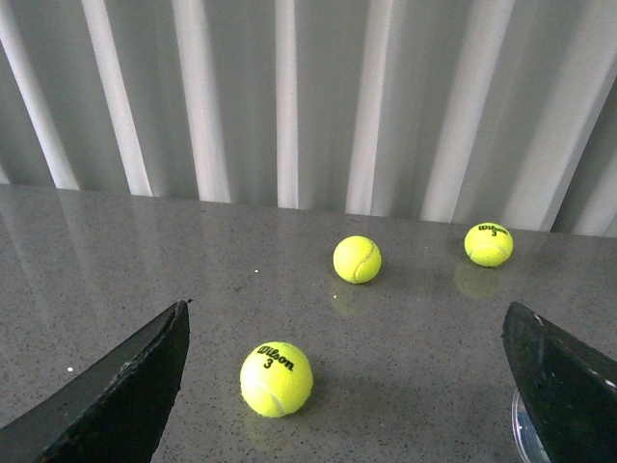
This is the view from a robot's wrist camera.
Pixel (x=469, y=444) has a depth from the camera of 35.2 cm.
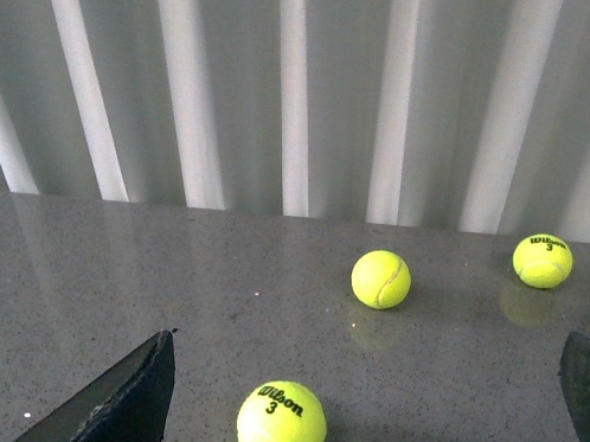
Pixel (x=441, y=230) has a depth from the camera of 71.9 cm.
